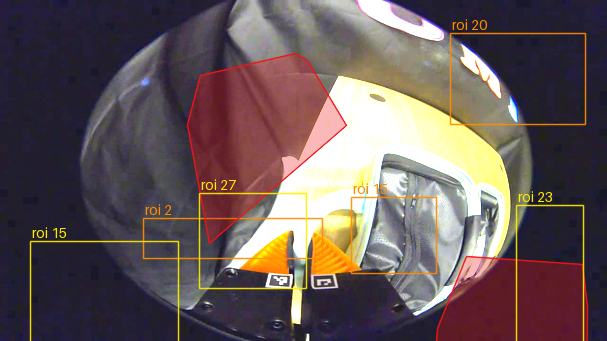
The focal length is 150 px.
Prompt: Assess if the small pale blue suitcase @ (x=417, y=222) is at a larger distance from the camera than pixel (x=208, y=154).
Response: no

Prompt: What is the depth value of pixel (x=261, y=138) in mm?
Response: Depth: 633 mm.

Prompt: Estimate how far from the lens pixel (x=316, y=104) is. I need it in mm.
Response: The camera is 545 mm from pixel (x=316, y=104).

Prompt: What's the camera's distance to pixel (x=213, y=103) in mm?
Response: Roughly 338 mm from the viewpoint.

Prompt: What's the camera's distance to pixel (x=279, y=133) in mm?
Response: 694 mm, roughly.

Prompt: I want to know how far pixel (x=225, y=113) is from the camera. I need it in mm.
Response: That's 410 mm.

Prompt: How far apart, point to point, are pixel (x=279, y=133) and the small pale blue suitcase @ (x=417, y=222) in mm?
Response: Roughly 671 mm in a straight line.

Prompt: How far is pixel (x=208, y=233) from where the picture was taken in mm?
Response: It's roughly 445 mm from the lens.

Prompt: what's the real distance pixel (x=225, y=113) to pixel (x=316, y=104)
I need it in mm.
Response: Approximately 343 mm.

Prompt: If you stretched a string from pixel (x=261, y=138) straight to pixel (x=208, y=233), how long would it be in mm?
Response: I get 500 mm.

